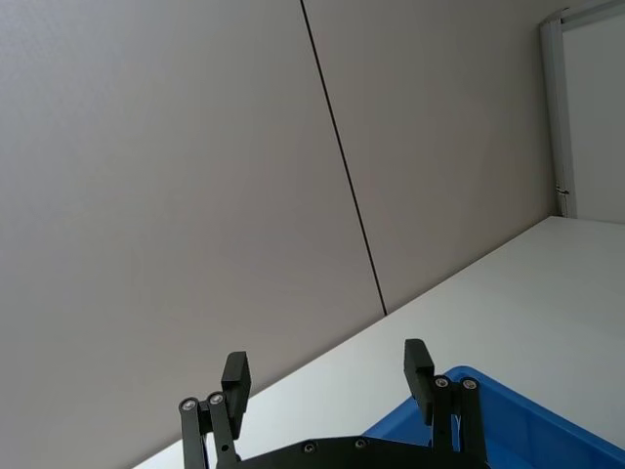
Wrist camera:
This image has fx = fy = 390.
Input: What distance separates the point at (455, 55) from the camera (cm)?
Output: 60.0 centimeters.
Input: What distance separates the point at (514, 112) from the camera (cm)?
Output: 67.9 centimeters.
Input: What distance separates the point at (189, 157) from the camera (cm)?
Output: 44.5 centimeters.
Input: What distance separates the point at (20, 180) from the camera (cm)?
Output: 37.4 centimeters.
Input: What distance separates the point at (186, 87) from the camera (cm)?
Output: 43.1 centimeters.
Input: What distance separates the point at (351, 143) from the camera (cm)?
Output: 54.0 centimeters.
